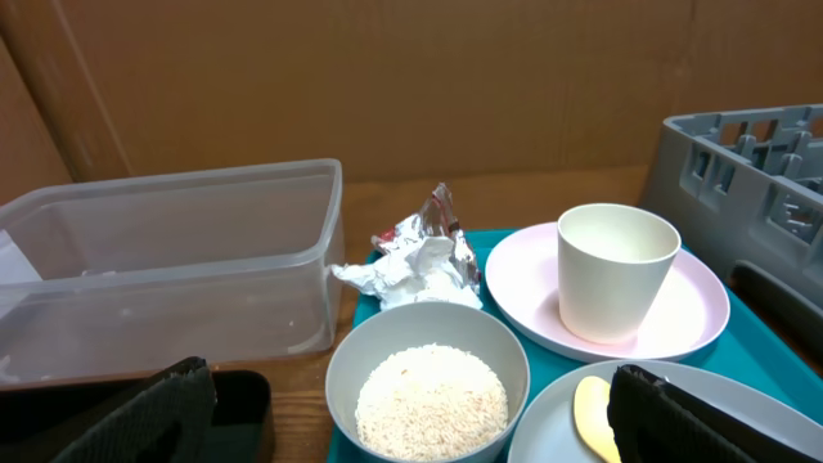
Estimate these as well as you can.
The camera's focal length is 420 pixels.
[request] What's the approach distance from the fingertips to the grey bowl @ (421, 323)? Answer in mm. No need to be exact. Say it as you would aloud.
[reply] one hundred seventy-one millimetres
[request] How far would my fingertips travel in a straight line to get to the foil wrapper? Answer in mm. No need to be exact. Say it as you would aloud.
[reply] three hundred twenty-six millimetres
[request] How much lateral travel brings the tool tip in line with the white cup? Answer in mm. No need to be exact. Say it as you would aloud.
[reply] one hundred fifty-seven millimetres to the right
[request] Please report the left/right offset of the grey bowl from the gripper. Answer in mm. No need to be exact. Say it as you would aloud.
[reply] six millimetres to the right
